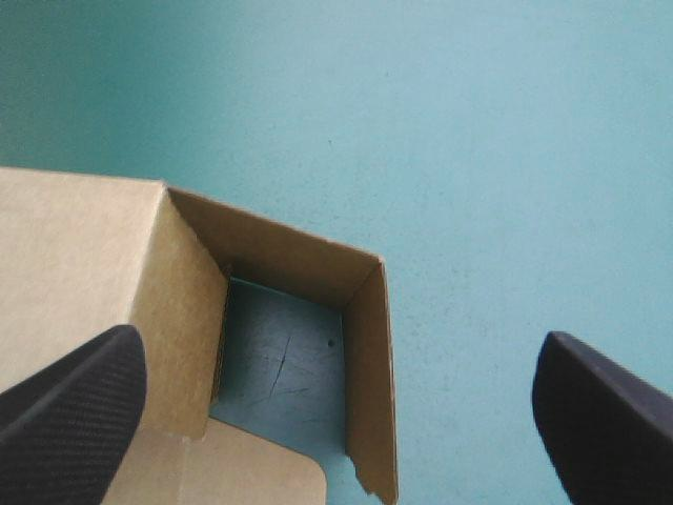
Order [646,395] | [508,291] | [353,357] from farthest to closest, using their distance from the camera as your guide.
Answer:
[508,291], [353,357], [646,395]

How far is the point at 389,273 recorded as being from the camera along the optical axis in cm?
42.0

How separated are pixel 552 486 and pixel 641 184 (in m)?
0.269

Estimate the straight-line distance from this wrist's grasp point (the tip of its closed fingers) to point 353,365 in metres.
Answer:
0.241

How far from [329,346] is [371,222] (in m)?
0.107

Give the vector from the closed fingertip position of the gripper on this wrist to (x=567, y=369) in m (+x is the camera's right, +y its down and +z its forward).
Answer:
(0.046, -0.003, -0.016)

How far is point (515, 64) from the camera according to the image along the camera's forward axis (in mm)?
499

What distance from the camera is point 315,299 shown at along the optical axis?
39.0 centimetres

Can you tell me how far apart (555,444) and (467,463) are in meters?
0.298

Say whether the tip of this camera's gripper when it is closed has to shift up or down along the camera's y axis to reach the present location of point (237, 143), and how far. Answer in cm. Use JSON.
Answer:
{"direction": "up", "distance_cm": 10.5}

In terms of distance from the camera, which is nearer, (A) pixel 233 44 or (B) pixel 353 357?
(B) pixel 353 357

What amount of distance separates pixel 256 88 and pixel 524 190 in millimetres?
253

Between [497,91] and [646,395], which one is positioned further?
[497,91]

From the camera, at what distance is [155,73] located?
463mm

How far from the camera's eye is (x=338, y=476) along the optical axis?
368mm

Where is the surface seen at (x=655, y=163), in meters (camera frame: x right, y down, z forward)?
(0.291, -0.059, 0.477)

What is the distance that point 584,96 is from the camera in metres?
0.494

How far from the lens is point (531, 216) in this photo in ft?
1.467

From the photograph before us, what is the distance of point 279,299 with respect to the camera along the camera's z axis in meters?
0.405

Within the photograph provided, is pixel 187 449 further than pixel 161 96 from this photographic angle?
No

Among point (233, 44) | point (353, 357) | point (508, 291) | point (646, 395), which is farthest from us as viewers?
point (233, 44)

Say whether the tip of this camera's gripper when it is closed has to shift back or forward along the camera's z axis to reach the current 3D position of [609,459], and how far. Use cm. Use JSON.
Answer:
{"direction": "back", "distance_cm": 2.9}

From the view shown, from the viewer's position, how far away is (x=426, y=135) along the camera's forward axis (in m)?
0.464

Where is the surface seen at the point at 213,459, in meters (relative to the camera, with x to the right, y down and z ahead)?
(-0.084, 0.161, 0.364)

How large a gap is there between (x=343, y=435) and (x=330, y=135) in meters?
0.244

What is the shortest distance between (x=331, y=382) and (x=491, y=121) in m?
0.271

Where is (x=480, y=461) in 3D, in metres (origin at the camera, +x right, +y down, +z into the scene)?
(0.105, 0.169, 0.380)
